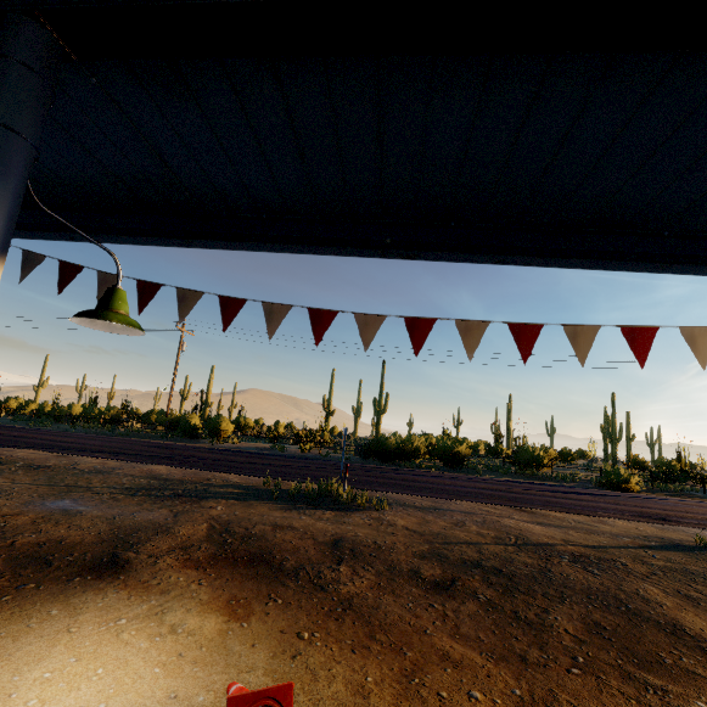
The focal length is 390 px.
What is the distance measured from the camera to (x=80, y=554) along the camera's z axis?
5004 millimetres

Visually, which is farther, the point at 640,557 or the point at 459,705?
the point at 640,557

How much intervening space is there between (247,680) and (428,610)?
7.77 ft

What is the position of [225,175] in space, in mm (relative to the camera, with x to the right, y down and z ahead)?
(-1205, -1666, 3638)

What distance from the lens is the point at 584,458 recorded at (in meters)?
60.0

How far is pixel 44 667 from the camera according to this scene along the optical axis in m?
2.95

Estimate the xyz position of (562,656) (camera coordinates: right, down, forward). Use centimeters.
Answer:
(212, 308, 399)

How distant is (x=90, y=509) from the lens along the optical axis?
6995 mm

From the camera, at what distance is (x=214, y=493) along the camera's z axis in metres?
9.21

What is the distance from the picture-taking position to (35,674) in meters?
2.86

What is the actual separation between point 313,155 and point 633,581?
758cm

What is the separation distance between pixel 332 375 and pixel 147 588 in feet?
173

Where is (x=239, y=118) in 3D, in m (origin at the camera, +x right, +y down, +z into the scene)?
(-0.87, -1.77, 2.93)

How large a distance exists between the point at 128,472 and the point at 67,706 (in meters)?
9.21

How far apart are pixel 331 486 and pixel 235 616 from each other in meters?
6.70

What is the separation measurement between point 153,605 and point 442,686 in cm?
290

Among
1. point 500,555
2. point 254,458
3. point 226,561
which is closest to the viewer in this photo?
point 226,561

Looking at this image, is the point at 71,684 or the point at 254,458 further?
the point at 254,458

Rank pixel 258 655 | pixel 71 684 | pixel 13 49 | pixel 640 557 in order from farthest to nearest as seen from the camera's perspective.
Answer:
pixel 640 557 > pixel 258 655 > pixel 71 684 > pixel 13 49

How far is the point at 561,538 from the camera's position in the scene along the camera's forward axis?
828 cm

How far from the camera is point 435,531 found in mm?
7921

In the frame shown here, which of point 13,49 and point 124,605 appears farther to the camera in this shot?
point 124,605

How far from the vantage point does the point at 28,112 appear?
6.72 feet
